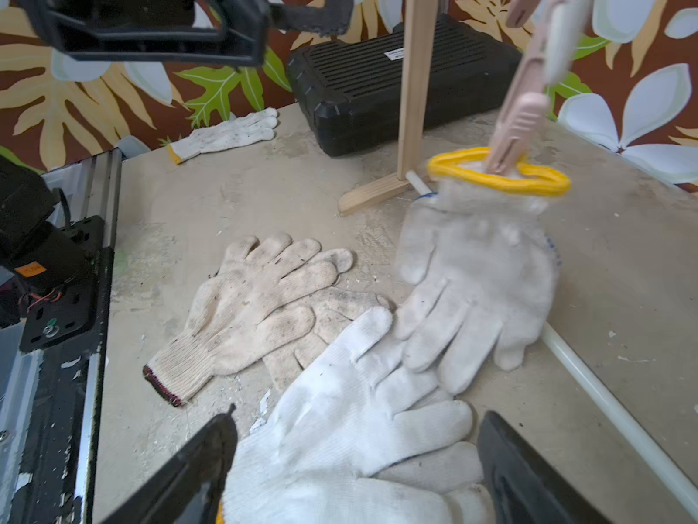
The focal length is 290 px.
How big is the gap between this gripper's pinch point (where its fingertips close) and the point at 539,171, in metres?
0.152

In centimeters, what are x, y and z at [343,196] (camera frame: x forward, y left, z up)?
(41.8, 0.7, 8.6)

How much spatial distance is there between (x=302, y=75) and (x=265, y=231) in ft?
0.953

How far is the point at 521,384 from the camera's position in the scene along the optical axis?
0.260 m

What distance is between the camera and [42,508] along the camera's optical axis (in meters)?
0.247

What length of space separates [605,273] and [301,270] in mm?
340

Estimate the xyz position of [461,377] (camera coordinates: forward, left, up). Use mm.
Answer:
(255, -99, -94)

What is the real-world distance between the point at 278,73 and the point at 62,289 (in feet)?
1.706

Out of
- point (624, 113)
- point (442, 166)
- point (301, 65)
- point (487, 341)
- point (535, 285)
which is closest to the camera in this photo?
point (442, 166)

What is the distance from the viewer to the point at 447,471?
0.220m

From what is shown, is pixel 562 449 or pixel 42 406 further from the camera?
pixel 42 406

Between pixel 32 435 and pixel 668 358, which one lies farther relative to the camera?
pixel 32 435

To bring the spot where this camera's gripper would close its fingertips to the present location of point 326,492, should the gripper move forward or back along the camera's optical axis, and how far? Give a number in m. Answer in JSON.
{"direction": "forward", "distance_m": 0.106}

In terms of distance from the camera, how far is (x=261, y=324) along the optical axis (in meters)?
0.322

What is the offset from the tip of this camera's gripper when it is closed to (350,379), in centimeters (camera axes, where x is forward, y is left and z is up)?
(16.2, 0.1, -4.6)

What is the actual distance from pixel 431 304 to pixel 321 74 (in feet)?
1.399

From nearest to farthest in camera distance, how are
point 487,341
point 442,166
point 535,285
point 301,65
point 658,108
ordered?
point 442,166 < point 535,285 < point 487,341 < point 658,108 < point 301,65

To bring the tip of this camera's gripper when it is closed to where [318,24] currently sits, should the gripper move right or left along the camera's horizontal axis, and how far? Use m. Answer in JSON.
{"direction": "left", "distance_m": 0.018}

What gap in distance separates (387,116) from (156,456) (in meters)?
0.477

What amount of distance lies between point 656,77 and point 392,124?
34.9 cm

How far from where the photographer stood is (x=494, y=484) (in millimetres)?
85

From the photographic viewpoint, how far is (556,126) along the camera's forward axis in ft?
1.561

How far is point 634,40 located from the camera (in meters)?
0.386

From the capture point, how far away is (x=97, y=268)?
397mm

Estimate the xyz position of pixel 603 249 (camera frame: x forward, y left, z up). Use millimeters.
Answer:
(330, -292, 13)

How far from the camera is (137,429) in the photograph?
277 mm

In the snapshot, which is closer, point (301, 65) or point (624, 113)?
point (624, 113)
